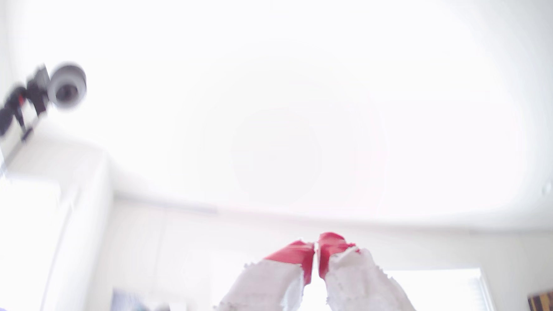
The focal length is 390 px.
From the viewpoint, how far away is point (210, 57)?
95.9 centimetres

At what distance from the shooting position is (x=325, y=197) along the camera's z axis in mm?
1207

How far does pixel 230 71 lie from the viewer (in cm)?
98.1

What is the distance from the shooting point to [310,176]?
3.818ft

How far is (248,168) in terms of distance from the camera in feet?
3.798

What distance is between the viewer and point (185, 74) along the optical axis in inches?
38.95
